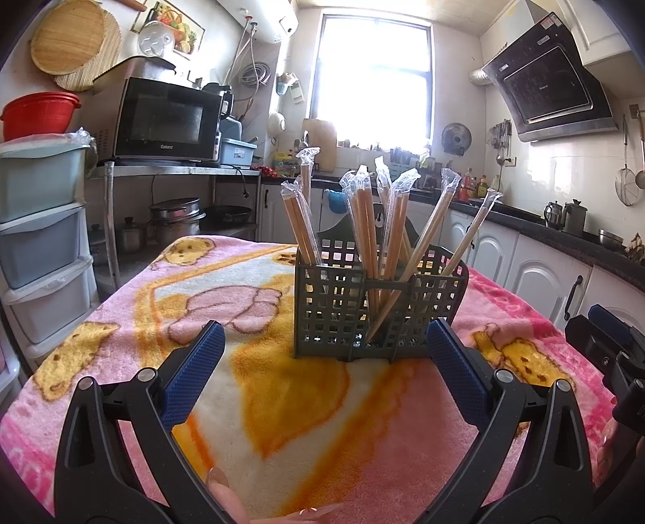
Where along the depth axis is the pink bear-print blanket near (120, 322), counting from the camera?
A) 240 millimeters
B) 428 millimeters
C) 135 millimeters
A

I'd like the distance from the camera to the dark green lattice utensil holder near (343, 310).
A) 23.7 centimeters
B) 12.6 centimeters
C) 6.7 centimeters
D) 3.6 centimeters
A

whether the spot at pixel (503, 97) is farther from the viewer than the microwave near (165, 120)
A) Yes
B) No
A

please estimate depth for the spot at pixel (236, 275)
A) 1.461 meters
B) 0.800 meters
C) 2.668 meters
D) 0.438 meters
D

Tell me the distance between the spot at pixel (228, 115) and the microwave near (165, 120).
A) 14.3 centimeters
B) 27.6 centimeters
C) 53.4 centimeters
C

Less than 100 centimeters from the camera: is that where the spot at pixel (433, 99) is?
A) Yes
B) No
B

